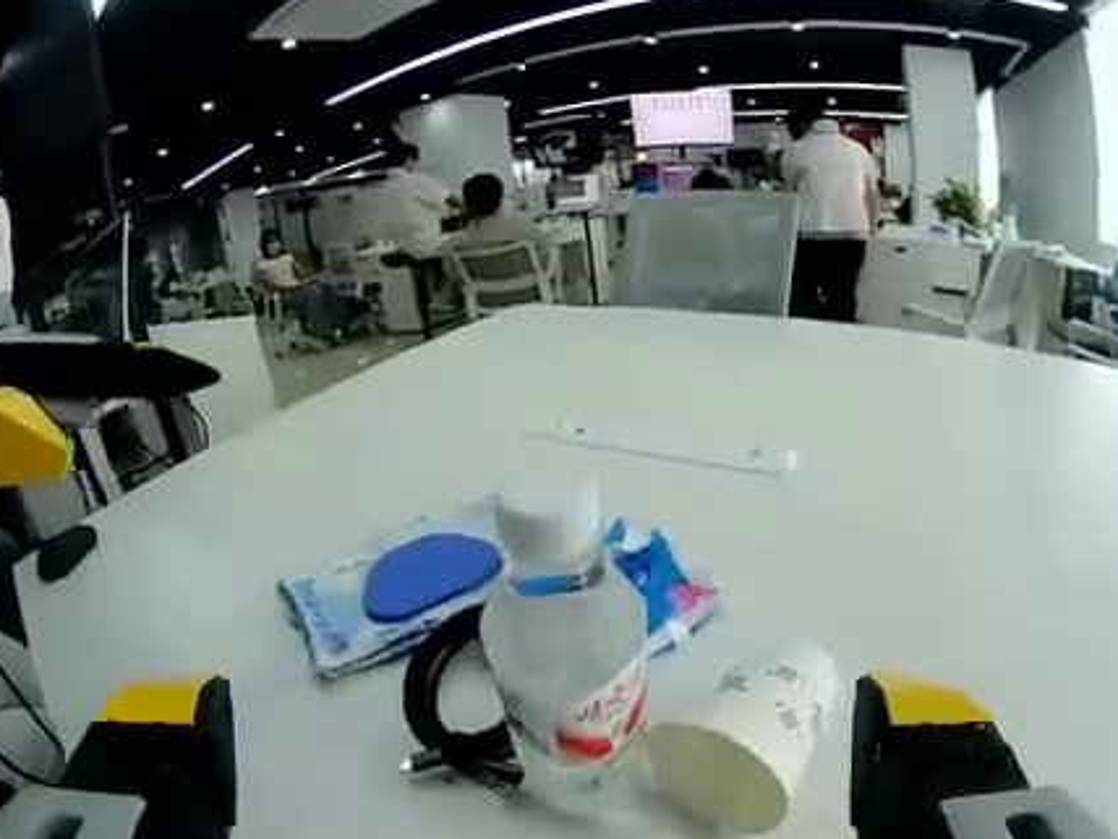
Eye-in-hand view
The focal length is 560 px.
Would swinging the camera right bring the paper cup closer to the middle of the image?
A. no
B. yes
B.
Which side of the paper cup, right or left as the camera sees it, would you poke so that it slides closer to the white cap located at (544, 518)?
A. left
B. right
B.
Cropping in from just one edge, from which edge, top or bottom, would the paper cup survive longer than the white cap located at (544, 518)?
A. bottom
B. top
B.
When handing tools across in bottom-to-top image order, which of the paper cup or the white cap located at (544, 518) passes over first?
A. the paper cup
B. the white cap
A.
